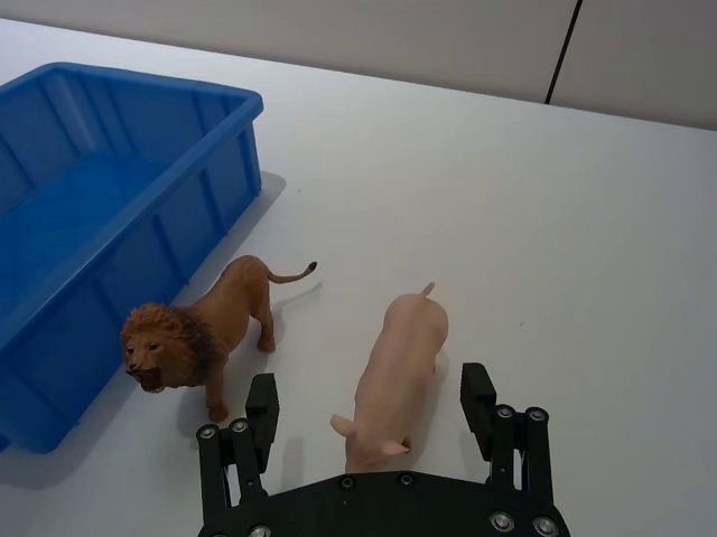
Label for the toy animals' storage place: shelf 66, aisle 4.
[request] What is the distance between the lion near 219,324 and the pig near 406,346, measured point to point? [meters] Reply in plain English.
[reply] The distance from the lion near 219,324 to the pig near 406,346 is 0.081 m.
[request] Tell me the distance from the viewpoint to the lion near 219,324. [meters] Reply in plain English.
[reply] The distance from the camera to the lion near 219,324 is 0.190 m.
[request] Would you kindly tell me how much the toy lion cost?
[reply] I'm sorry, but I can't tell what the toy lion cost from a photo.
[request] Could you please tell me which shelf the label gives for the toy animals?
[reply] The label gives shelf 66.
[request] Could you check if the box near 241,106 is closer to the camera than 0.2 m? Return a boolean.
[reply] false
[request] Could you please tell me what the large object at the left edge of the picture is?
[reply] It is an open blue plastic bin.
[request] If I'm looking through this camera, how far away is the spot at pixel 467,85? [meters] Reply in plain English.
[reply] Seen from the camera, the spot at pixel 467,85 lies at a depth of 0.461 m.
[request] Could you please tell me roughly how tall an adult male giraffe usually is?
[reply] An adult male giraffe is usually about 5 to 5.5 metres tall.
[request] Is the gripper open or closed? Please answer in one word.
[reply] Open
